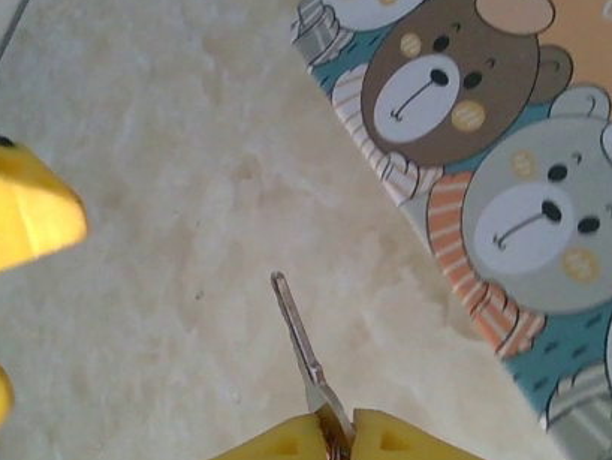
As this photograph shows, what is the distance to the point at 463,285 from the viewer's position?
136 millimetres

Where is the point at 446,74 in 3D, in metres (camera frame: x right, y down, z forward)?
(0.037, -0.040, 0.151)

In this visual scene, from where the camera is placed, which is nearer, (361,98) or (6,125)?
(361,98)

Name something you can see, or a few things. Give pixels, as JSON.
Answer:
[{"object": "key", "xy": [300, 345]}]

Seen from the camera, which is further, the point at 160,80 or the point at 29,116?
the point at 29,116

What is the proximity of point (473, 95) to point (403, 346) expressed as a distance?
11.1cm

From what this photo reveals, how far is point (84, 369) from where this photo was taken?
0.35 meters

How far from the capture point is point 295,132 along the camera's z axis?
0.933ft

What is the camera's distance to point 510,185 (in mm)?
134

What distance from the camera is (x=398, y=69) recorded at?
0.529 ft

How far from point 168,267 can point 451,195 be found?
0.21 m

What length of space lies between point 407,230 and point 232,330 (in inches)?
4.00

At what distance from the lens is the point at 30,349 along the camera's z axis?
395 mm

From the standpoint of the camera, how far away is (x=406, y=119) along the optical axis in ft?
0.51

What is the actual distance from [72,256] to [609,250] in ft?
1.13

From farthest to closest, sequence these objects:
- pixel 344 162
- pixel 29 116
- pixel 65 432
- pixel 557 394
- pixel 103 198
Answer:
pixel 29 116 > pixel 103 198 > pixel 65 432 > pixel 344 162 > pixel 557 394

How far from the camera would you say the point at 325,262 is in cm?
25.6

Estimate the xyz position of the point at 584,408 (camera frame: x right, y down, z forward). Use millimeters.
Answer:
(55, 35, 114)
